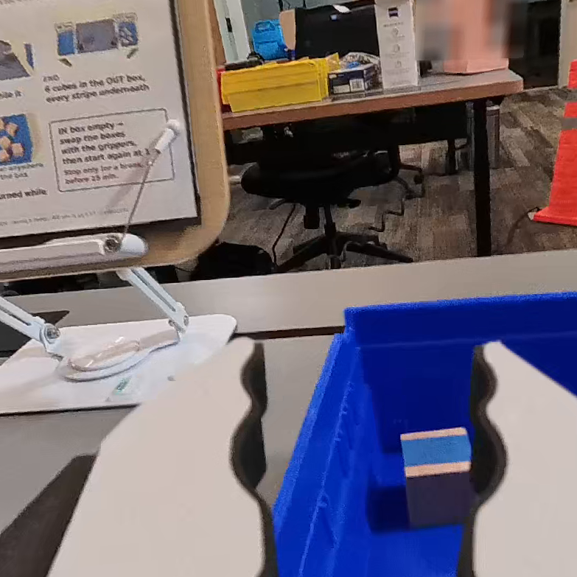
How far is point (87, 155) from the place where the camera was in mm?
455

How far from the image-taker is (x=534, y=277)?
60.7 cm

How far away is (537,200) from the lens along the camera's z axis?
3301 mm

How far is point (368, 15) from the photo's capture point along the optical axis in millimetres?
2416

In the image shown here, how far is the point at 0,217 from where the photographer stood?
0.47 metres

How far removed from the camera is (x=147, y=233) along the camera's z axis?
17.91 inches

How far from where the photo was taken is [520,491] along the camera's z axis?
0.263ft

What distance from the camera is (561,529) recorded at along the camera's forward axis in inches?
2.86

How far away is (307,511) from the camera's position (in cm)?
22.8
